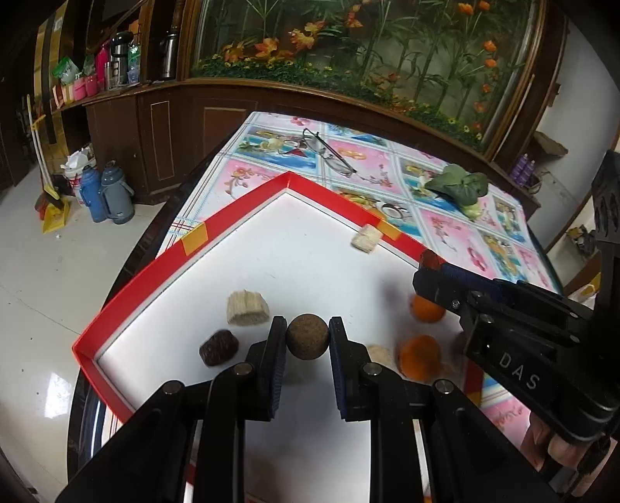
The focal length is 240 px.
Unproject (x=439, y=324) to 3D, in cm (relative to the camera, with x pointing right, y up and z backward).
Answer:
(12.1, -5.7, -19.0)

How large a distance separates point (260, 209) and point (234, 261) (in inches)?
2.64

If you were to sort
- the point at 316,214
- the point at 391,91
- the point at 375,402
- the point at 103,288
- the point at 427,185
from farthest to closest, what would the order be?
1. the point at 391,91
2. the point at 103,288
3. the point at 427,185
4. the point at 316,214
5. the point at 375,402

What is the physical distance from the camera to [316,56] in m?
0.792

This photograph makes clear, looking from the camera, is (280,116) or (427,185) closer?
(427,185)

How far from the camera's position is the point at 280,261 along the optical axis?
0.190 m

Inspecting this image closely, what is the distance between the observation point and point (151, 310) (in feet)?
0.442

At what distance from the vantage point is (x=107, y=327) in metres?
0.104

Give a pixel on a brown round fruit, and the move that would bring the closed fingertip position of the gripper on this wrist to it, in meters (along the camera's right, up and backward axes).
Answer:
[307, 336], offset (0.000, 0.001, 0.025)

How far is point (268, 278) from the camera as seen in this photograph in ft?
0.581

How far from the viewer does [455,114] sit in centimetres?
93.0

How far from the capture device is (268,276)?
0.178 metres

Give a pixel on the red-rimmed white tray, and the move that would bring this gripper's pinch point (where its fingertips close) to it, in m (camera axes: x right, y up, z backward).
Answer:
(217, 228), offset (-0.070, 0.061, -0.047)

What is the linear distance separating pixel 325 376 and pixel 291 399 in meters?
0.027

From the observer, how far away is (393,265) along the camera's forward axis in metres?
0.222

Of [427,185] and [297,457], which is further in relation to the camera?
[427,185]

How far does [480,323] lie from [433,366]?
7.6cm

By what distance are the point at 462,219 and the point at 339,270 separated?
0.292 m

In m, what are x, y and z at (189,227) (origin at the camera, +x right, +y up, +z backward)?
(-0.102, 0.030, -0.189)

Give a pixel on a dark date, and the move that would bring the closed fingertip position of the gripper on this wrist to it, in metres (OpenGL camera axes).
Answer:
(218, 347), offset (-0.049, -0.013, 0.010)
